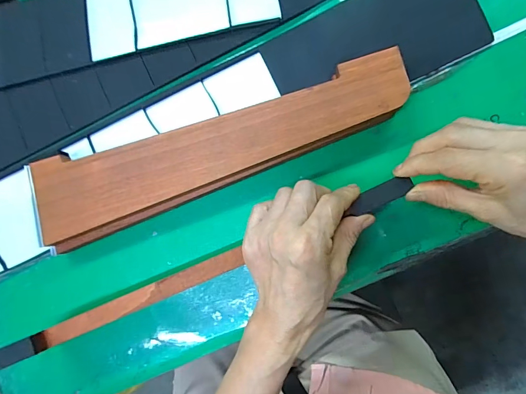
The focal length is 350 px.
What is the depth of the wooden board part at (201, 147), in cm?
32.5
